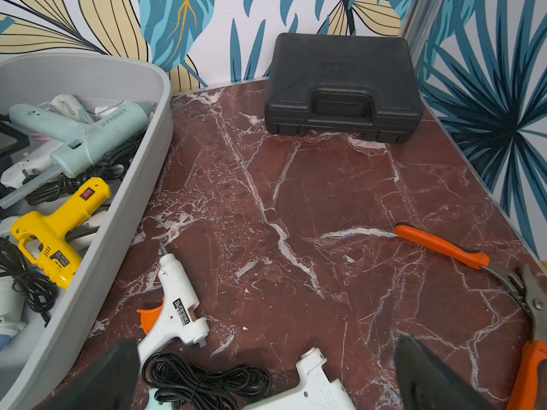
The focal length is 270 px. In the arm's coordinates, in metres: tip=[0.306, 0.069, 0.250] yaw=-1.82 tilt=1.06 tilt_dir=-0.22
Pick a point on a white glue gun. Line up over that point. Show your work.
White glue gun: at (315, 407)
Spot straight below the gripper: (276, 380)
Offset right in the image ~ 0.036 m
Offset up in the image ~ -0.022 m
Image right, in the arm's axes = (cos(yaw), sin(yaw)) = (cos(-1.82), sin(-1.82)) = (-0.247, -0.969)
Image up, in the arm's axes = (-sin(yaw), cos(yaw)) = (0.969, -0.247)
Move = offset right * image right + offset up * image up = 0.036 * (-0.247, -0.969) + (-0.022) * (0.969, -0.247) = (-0.030, -0.029) m
New position = tip + move = (0.306, 0.069) + (-0.030, -0.029) = (0.276, 0.040) m
Distance to move = sqrt((-0.030)**2 + (-0.029)**2) = 0.042 m
Lined up before the move (within 0.02 m)? 0.042 >= 0.02, so no
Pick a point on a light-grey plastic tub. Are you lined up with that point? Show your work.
Light-grey plastic tub: at (31, 377)
Spot straight below the gripper: (276, 380)
Offset right in the image ~ -0.203 m
Offset up in the image ~ -0.003 m
Image right, in the arm's axes = (cos(yaw), sin(yaw)) = (cos(-1.82), sin(-1.82)) = (-0.247, -0.969)
Image up, in the arm's axes = (-sin(yaw), cos(yaw)) = (0.969, -0.247)
Move = offset right * image right + offset up * image up = -0.203 * (-0.247, -0.969) + (-0.003) * (0.969, -0.247) = (0.047, 0.197) m
New position = tip + move = (0.306, 0.069) + (0.047, 0.197) = (0.353, 0.266) m
Distance to move = sqrt(0.047**2 + 0.197**2) = 0.203 m
Lined up (within 0.02 m)? 0.203 >= 0.02, so no
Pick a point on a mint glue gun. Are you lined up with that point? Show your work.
Mint glue gun: at (90, 139)
Spot straight below the gripper: (276, 380)
Offset right in the image ~ -0.250 m
Offset up in the image ~ 0.256 m
Image right, in the arm's axes = (cos(yaw), sin(yaw)) = (cos(-1.82), sin(-1.82)) = (-0.247, -0.969)
Image up, in the arm's axes = (-sin(yaw), cos(yaw)) = (0.969, -0.247)
Move = offset right * image right + offset up * image up = -0.250 * (-0.247, -0.969) + 0.256 * (0.969, -0.247) = (0.310, 0.179) m
New position = tip + move = (0.306, 0.069) + (0.310, 0.179) = (0.616, 0.248) m
Distance to move = sqrt(0.310**2 + 0.179**2) = 0.358 m
Lined up (within 0.02 m)? 0.358 >= 0.02, so no
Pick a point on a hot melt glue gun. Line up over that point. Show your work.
Hot melt glue gun: at (36, 230)
Spot straight below the gripper: (276, 380)
Offset right in the image ~ -0.279 m
Offset up in the image ~ 0.135 m
Image right, in the arm's axes = (cos(yaw), sin(yaw)) = (cos(-1.82), sin(-1.82)) = (-0.247, -0.969)
Image up, in the arm's axes = (-sin(yaw), cos(yaw)) = (0.969, -0.247)
Move = offset right * image right + offset up * image up = -0.279 * (-0.247, -0.969) + 0.135 * (0.969, -0.247) = (0.200, 0.237) m
New position = tip + move = (0.306, 0.069) + (0.200, 0.237) = (0.506, 0.306) m
Distance to move = sqrt(0.200**2 + 0.237**2) = 0.310 m
Lined up before the move (within 0.02 m)? 0.310 >= 0.02, so no
